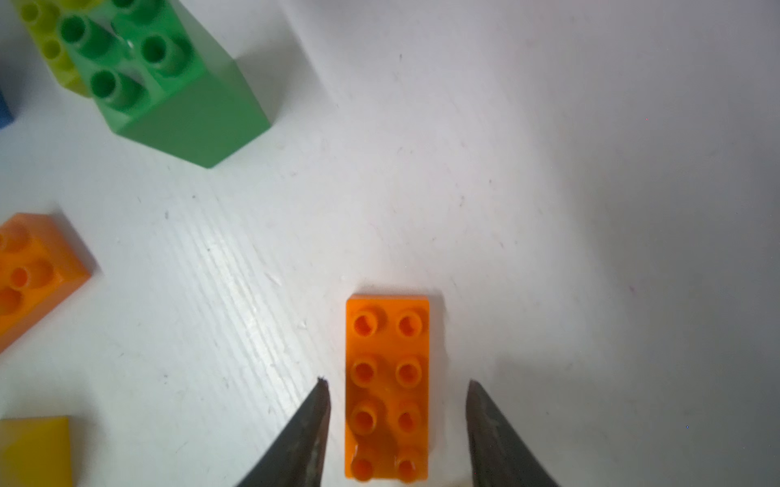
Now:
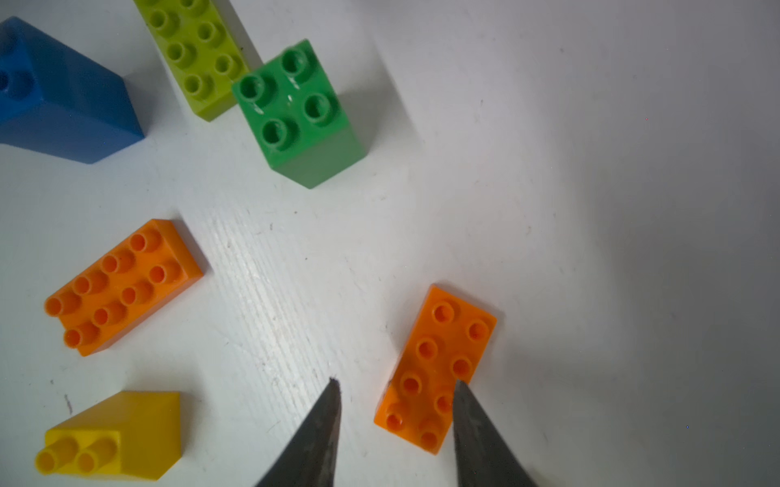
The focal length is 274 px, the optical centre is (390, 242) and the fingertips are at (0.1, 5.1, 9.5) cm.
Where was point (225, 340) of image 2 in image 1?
[119, 351]
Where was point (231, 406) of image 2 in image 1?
[130, 427]
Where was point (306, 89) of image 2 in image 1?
[147, 30]
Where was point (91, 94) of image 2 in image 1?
out of view
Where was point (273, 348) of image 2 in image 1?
[176, 357]
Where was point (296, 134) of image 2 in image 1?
[141, 89]
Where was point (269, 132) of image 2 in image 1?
[101, 85]
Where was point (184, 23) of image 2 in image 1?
out of view
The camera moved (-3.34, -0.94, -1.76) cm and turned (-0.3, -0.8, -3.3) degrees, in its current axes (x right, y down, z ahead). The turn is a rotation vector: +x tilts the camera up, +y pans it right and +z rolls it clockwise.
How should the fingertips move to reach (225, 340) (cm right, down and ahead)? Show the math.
In image 1: (119, 351)
Lens distortion: small
Without the rotation = (119, 351) rotated by (0.3, 0.8, 3.3) degrees = (121, 332)
Shift in x = 121 − 225 = -104 px
Pixels from centre = 121 − 390 = -269 px
Depth = (focal length × move right − pixels from centre × move ahead) / shift = (274 × (-3.34) − (-269) × (-1.76)) / (-104) = (-915.16 − 473.44) / (-104) = -1388.6 / (-104) = 13.4 cm
Right of the camera ≈ -8.1 cm
Down from the camera ≈ 4.5 cm
Offset = (right, down, depth) − fingertips = (-8.1, 4.5, 13.4) − (0.1, 5.1, 9.5) = (-8.2, -0.6, 3.9) cm
If I closed now, would that point be between the fingertips? no
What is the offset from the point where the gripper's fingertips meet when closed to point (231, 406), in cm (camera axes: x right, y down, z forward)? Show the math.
In image 1: (130, 427)
Lens distortion: small
Without the rotation = (130, 427) rotated by (0.3, 0.8, 3.3) degrees = (128, 408)
Shift in x = 128 − 231 = -103 px
Pixels from centre = 128 − 390 = -262 px
Depth = (focal length × move right − pixels from centre × move ahead) / shift = (274 × (-3.34) − (-262) × (-1.76)) / (-103) = (-915.16 − 461.12) / (-103) = -1376.28 / (-103) = 13.4 cm
Right of the camera ≈ -7.8 cm
Down from the camera ≈ 7.5 cm
Offset = (right, down, depth) − fingertips = (-7.8, 7.5, 13.4) − (0.1, 5.1, 9.5) = (-7.9, 2.4, 3.9) cm
If I closed now, would that point be between the fingertips? no
